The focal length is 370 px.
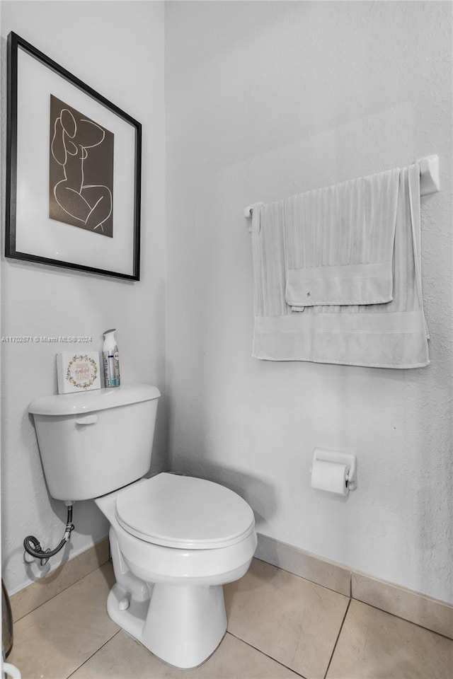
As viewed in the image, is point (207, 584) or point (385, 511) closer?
point (207, 584)

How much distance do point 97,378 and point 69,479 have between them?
0.34m

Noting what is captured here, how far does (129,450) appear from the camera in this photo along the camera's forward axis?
1248 millimetres

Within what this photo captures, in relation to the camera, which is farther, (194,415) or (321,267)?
(194,415)

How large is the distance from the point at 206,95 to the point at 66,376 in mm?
1248

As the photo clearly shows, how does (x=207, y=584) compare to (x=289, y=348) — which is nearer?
(x=207, y=584)

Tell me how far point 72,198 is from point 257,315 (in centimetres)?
75

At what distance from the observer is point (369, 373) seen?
116 cm

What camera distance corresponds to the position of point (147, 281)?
1569 millimetres

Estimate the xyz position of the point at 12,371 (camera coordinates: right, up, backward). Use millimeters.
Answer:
(-642, -97, -1103)

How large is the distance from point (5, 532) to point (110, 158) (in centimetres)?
131

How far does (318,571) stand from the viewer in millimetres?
1275

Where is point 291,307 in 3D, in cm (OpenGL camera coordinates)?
(22, 11, -124)

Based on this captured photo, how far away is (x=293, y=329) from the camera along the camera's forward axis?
124 cm

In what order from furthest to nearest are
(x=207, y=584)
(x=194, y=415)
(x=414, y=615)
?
(x=194, y=415), (x=414, y=615), (x=207, y=584)

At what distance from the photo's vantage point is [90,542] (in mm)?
1344

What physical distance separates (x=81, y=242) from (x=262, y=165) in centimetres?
71

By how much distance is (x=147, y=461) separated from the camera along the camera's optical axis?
1337mm

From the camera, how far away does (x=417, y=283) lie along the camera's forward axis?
40.4 inches

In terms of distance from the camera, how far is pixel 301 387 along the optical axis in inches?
50.6

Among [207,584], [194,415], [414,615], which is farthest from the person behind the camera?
[194,415]

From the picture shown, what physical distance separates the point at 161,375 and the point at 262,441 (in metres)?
0.54

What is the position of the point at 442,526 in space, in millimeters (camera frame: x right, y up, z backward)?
(626, -544, -1067)
